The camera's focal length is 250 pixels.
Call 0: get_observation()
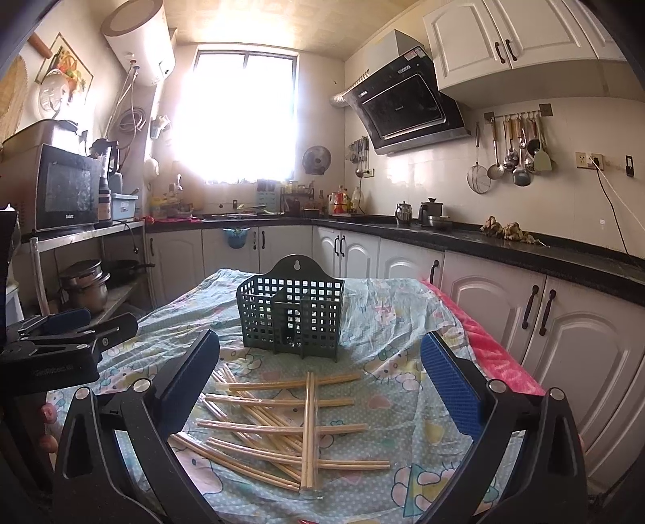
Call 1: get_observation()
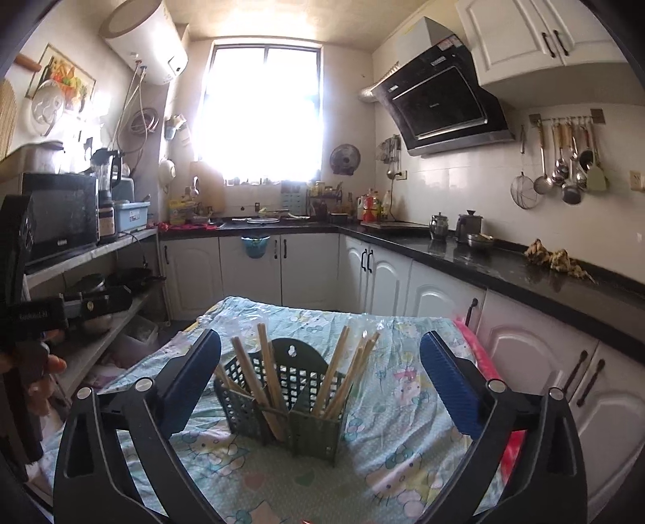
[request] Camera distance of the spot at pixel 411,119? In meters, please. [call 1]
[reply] About 1.36 metres from the camera.
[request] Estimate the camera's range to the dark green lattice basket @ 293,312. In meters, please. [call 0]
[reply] 0.40 metres, roughly.
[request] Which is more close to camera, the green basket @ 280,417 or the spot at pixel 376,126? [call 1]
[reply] Closer: the green basket @ 280,417
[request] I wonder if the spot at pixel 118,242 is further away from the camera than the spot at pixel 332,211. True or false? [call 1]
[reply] false
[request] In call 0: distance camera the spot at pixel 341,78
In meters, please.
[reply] The spot at pixel 341,78 sits about 2.25 metres away.
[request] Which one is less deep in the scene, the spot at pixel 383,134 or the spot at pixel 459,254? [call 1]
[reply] The spot at pixel 459,254 sits closer.
